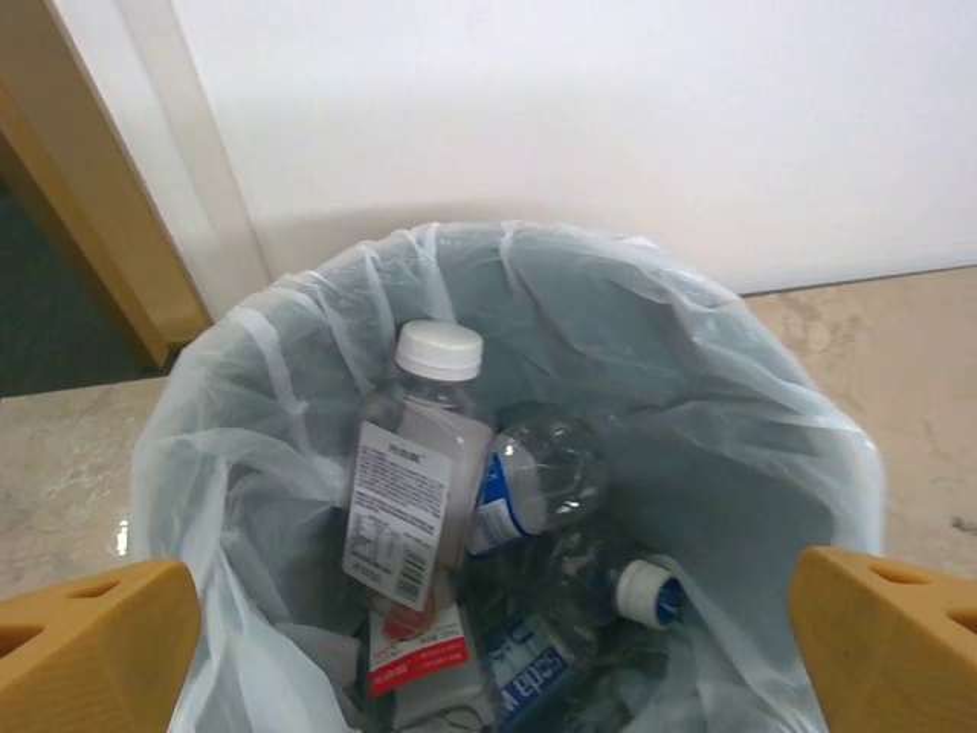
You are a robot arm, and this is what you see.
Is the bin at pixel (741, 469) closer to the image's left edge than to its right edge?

No

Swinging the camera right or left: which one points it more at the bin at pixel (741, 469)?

Right

